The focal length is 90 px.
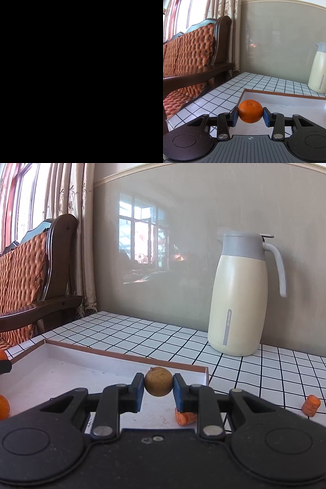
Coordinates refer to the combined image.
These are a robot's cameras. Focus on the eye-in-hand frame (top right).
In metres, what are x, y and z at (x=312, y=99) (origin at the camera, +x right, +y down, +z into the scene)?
(0.242, 0.063, 0.267)

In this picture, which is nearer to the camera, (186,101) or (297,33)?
(297,33)

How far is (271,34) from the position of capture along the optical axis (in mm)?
547

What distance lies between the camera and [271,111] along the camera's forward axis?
268 millimetres

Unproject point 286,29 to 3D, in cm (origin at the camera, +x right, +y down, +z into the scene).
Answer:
(26.1, -34.2, 49.0)

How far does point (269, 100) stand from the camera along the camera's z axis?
0.985ft

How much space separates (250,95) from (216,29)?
465mm

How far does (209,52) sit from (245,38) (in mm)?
278

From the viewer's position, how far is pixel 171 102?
51.2cm

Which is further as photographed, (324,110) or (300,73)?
(300,73)

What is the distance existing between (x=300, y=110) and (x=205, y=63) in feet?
1.790

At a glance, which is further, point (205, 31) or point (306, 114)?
point (205, 31)

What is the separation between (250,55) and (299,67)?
34.6 centimetres

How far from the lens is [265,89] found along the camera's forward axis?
0.413m

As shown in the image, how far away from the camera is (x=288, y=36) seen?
1.647 ft

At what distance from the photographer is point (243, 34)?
62.5 centimetres

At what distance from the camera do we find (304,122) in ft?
0.239

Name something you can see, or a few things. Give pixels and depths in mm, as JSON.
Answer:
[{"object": "wooden sofa", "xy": [188, 52], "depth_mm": 622}, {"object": "orange", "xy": [250, 110], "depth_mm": 127}]
